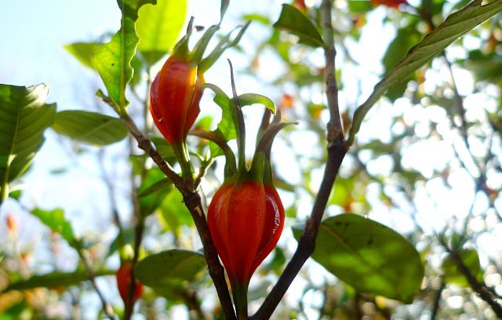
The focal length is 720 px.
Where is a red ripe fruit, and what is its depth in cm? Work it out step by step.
Location: (245, 227)
Opposite edges: (237, 298), (251, 180)
Size in pixels = √((251 - 237)² + (298 - 180)²) = 119 px
True size ≈ 2.5 cm
Depth = focal length · true size / size in pixels = 720 · 2.5 / 119 = 15.1 cm
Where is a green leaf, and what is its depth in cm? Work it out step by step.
Location: (368, 256)
Opposite edges: (294, 227), (420, 282)
Size in pixels = √((420 - 294)² + (282 - 227)²) = 137 px
True size ≈ 3.6 cm
Depth = focal length · true size / size in pixels = 720 · 3.6 / 137 = 18.9 cm
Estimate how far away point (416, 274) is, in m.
0.187
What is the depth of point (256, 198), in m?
0.150
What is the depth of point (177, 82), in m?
0.158
